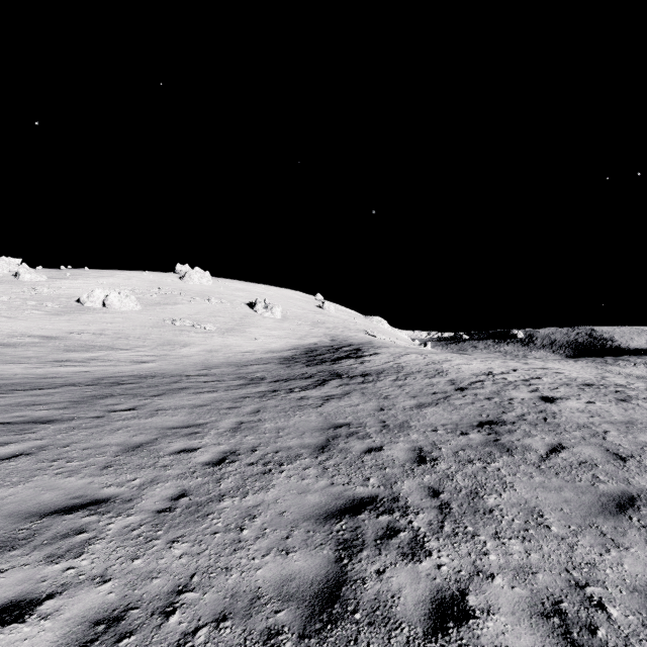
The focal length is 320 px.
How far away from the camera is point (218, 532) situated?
4.25 m

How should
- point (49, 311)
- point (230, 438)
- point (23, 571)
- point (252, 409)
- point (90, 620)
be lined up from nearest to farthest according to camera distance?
point (90, 620) < point (23, 571) < point (230, 438) < point (252, 409) < point (49, 311)

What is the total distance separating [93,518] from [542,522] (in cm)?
626

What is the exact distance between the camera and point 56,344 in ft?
90.2

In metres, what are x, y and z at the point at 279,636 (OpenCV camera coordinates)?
(-0.38, 2.72, 2.81)

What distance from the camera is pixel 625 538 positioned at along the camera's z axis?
4.14m

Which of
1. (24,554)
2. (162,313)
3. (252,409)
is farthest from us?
(162,313)

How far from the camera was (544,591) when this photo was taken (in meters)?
3.30

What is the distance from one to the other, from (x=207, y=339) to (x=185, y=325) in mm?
6575

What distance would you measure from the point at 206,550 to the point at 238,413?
6.58 m

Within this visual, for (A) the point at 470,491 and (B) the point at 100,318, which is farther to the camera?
(B) the point at 100,318

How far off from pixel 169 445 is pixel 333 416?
15.3ft

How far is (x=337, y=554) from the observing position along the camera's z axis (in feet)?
12.6

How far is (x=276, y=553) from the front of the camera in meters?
3.86

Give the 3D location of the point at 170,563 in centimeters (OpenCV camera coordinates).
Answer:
(-175, 274, 369)

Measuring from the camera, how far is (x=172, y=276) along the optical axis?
238 feet

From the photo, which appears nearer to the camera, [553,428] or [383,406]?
[553,428]

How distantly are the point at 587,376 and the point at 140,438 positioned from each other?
23.0m

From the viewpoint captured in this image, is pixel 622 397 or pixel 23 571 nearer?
pixel 23 571

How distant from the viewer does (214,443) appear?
764cm

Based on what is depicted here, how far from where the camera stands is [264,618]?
299cm

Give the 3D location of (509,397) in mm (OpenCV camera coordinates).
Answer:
(6993, 2801, 12195)

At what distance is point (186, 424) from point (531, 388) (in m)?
13.8
